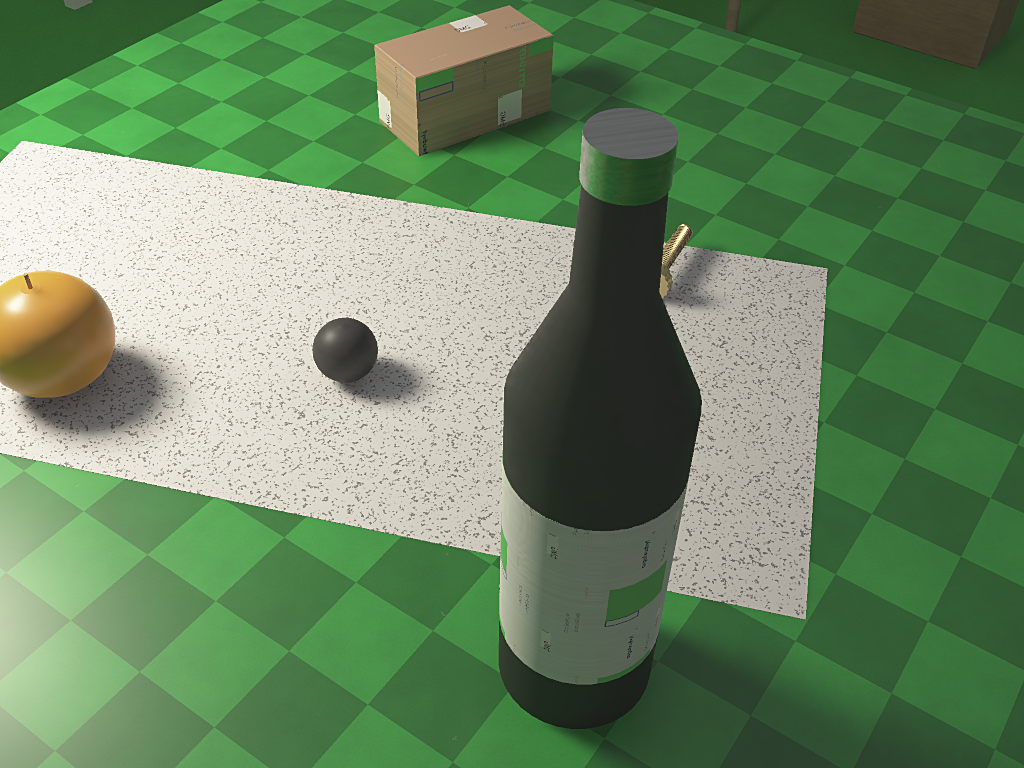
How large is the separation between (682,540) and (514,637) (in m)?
0.145

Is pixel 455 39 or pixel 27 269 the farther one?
pixel 455 39

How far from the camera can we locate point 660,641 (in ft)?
1.868

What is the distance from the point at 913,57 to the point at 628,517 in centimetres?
231.3

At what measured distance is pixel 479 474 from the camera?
0.647m

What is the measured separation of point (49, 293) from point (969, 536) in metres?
0.538

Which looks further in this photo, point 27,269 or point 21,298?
point 27,269

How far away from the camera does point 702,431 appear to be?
2.215 feet

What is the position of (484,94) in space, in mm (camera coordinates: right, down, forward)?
(-22, -228, 885)

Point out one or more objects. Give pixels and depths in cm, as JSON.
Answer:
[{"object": "ball", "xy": [345, 350], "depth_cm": 67.1}, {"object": "box", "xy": [464, 78], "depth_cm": 86.3}]

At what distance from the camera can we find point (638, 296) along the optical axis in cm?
37.9

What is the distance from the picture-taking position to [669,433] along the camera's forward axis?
40.7cm

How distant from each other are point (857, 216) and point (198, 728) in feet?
1.919

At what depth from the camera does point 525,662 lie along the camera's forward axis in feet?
1.678

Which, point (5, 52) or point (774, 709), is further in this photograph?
point (5, 52)

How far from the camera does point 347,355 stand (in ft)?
2.204

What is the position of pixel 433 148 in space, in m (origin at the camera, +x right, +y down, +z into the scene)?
(-0.062, -0.186, 0.887)

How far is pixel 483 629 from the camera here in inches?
22.54
